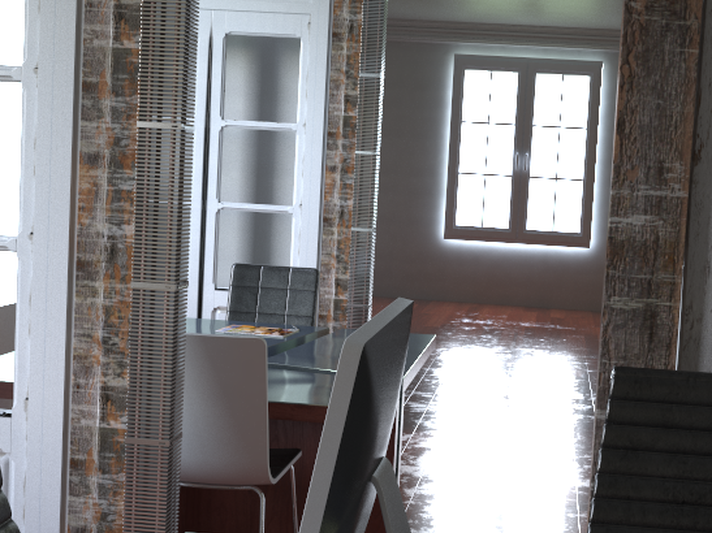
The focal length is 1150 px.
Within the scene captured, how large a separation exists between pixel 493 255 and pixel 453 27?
2.48 meters

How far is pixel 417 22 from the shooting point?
483 inches

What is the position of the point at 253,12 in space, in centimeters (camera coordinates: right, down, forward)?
(-53, -132, 603)

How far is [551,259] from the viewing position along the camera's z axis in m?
12.4

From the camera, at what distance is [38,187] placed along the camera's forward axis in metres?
2.99

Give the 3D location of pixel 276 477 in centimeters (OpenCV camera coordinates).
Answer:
(-24, 64, 352)

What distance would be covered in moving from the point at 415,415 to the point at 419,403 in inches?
13.4

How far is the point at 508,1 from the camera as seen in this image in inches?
414

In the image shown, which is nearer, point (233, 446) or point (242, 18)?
point (233, 446)

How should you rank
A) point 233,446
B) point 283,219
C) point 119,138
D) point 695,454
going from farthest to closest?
1. point 283,219
2. point 233,446
3. point 119,138
4. point 695,454

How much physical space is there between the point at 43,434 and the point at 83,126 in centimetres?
80

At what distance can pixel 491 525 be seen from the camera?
4.62 metres

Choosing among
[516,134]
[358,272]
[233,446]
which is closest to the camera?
[233,446]

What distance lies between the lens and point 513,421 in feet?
21.6

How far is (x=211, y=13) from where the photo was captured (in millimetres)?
6073

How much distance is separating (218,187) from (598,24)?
661 cm

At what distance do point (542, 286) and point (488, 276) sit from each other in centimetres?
59

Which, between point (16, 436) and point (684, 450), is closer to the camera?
point (684, 450)

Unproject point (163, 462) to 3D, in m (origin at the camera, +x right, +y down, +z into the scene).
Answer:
(-0.48, 0.49, 2.95)

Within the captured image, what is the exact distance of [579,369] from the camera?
27.8ft

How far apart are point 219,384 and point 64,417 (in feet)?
1.53

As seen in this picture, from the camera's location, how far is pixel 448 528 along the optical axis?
4.57 m

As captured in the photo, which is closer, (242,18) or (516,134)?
(242,18)
